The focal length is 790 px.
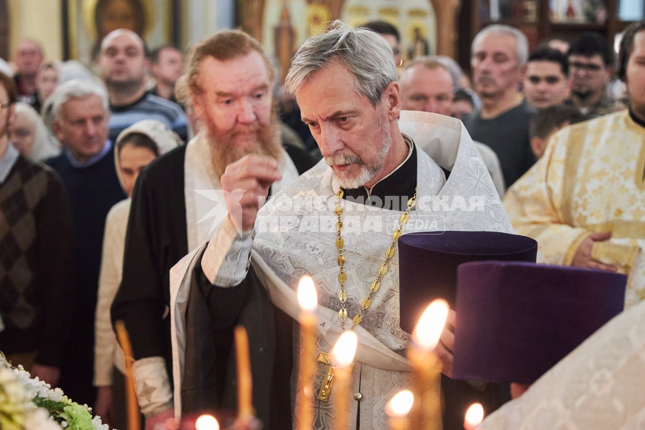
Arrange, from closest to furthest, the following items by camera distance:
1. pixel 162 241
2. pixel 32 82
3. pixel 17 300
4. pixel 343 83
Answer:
1. pixel 343 83
2. pixel 162 241
3. pixel 17 300
4. pixel 32 82

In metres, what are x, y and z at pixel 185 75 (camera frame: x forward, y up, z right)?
(2.88, 0.51, -0.50)

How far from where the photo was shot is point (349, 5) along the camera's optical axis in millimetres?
9689

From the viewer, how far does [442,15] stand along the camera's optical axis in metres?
9.52

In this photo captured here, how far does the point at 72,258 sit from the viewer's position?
3318mm

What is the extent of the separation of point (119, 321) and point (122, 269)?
9.3 inches

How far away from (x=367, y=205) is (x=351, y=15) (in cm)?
783

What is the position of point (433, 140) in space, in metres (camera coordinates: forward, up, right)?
(2.39, 0.23, 0.34)

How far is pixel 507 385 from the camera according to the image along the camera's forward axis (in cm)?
216

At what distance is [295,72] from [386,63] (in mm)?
257

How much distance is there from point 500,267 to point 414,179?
1.07 meters

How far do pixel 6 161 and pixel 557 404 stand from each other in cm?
286

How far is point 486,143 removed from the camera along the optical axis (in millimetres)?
4347

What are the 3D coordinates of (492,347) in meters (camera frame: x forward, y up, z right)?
(1.21, -0.21, 0.26)

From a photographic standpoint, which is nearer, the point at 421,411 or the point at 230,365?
the point at 421,411

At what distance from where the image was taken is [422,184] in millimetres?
2204

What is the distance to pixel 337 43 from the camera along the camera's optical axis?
2050mm

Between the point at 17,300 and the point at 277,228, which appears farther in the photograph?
the point at 17,300

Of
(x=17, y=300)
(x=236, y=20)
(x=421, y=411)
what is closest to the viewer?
(x=421, y=411)

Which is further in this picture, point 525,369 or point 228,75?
point 228,75

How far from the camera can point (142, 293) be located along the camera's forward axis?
2.48m

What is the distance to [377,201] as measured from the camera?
2.23 m

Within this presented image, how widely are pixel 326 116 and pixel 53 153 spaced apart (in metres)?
2.95
